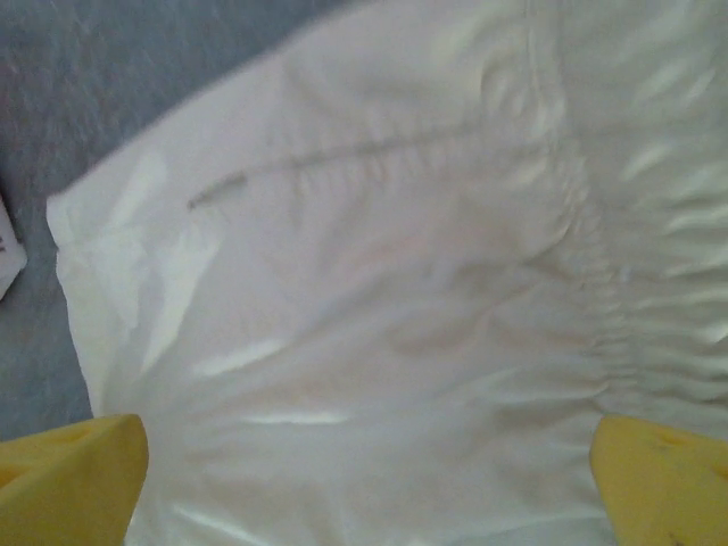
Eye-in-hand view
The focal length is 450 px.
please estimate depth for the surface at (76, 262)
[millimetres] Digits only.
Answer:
331
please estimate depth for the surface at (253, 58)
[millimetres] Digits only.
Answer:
239
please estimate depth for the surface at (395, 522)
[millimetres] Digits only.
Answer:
225
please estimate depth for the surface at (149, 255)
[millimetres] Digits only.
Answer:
277
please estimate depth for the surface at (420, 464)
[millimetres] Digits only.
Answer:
214
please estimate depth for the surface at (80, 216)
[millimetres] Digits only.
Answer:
314
